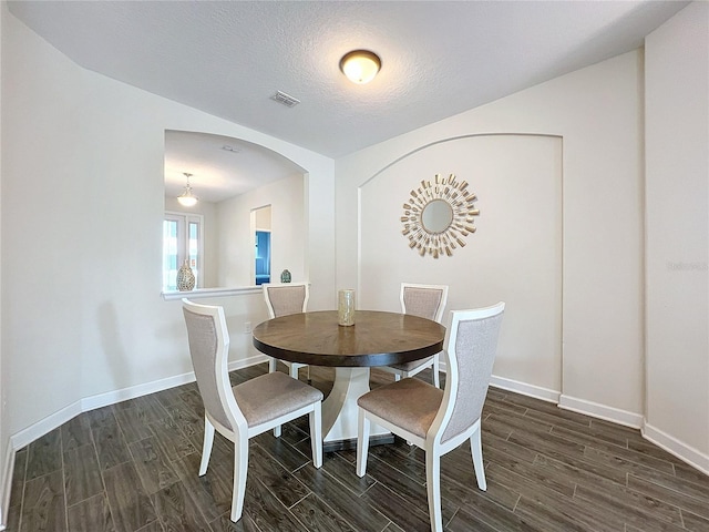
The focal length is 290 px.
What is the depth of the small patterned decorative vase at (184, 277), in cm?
284.6
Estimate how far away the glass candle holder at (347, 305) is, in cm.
188.8
